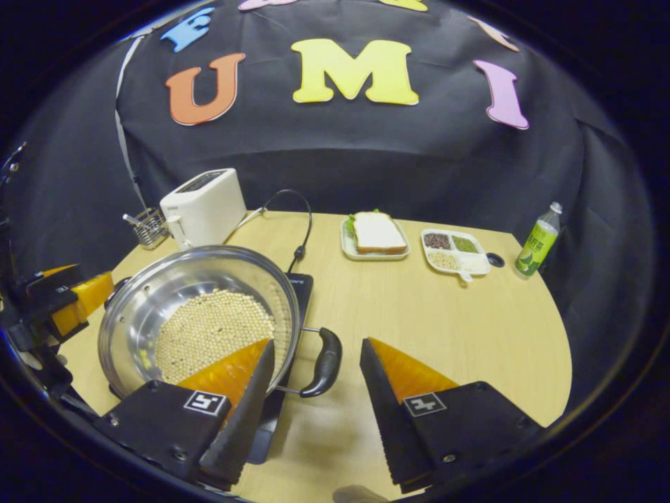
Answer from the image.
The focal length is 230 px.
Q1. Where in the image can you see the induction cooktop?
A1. 303,290

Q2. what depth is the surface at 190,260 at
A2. 272 millimetres.

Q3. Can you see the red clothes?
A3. No.

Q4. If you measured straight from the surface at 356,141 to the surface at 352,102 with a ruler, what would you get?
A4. 144 millimetres.

